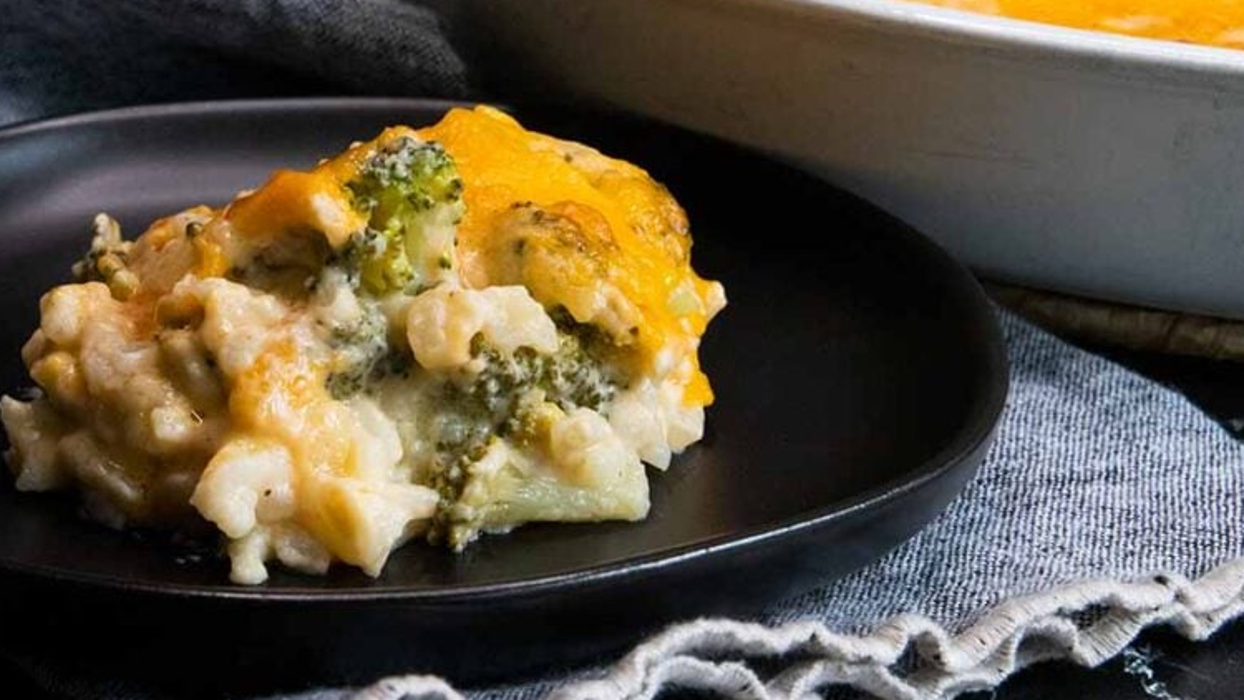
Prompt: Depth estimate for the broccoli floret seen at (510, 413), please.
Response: 52.4 cm.

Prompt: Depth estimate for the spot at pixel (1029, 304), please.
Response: 65.1 cm.

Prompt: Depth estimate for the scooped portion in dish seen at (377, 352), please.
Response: 52.5 cm.

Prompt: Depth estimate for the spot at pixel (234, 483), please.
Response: 50.0 cm.

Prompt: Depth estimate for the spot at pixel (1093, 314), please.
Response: 64.6 cm.

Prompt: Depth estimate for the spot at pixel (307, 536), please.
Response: 50.6 cm.

